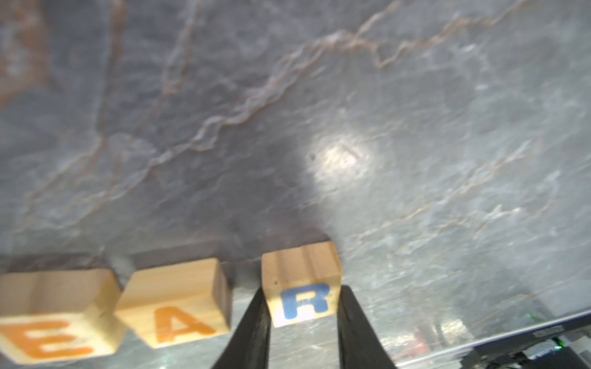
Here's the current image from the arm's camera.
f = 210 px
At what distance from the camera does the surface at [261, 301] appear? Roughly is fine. 8 centimetres
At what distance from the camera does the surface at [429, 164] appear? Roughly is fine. 7 centimetres
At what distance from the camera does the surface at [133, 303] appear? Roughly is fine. 7 centimetres
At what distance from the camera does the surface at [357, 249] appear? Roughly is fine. 9 centimetres
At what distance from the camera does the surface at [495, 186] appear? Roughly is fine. 9 centimetres
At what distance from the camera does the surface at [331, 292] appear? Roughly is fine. 8 centimetres
